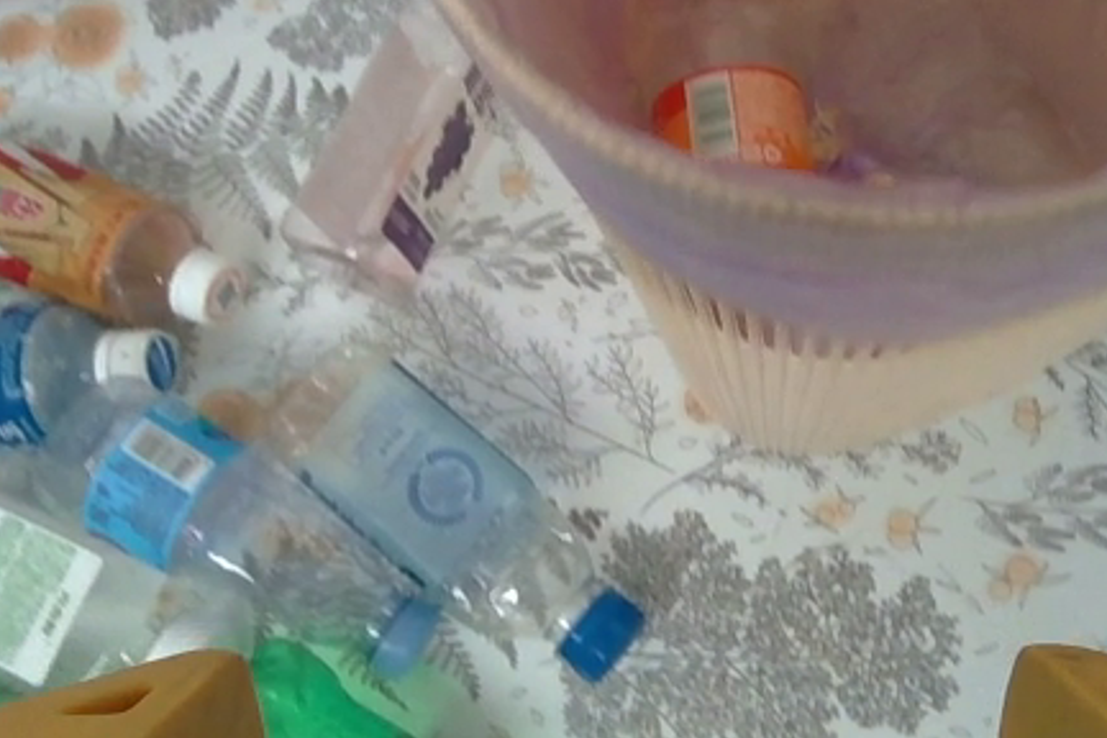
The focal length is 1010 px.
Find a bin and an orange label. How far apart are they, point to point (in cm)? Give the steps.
Bin: pixel (828, 390), depth ~ 26.2 cm
Orange label: pixel (731, 114), depth ~ 35.1 cm
Difference in the image plane ~ 9.2 cm
Depth difference = 35.1 - 26.2 = 8.9 cm
Total distance = sqrt(difference in the image plane**2 + depth difference**2) = sqrt(9.2**2 + 8.9**2) = 12.8 cm
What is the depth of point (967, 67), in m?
0.45
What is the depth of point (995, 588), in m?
0.39
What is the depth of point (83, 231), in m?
0.42
